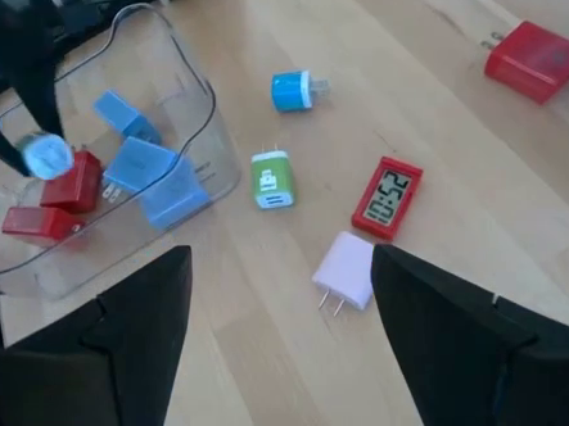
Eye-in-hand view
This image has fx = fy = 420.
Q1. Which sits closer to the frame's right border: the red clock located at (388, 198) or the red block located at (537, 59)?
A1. the red block

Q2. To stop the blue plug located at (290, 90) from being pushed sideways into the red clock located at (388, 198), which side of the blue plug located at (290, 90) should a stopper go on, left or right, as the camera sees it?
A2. right

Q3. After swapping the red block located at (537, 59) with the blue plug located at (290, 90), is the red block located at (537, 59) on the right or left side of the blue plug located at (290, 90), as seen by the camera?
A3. left

